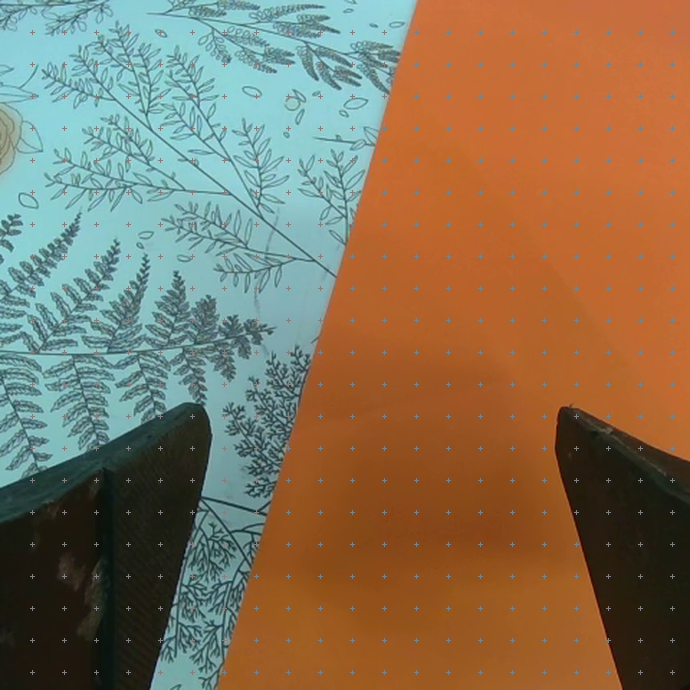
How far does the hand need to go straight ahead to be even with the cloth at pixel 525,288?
5.4 cm.
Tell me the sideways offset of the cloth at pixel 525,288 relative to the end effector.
Right 4.8 cm.
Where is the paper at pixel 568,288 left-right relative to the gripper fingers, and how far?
Right 6.2 cm.
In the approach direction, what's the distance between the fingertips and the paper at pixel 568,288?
5.4 cm.
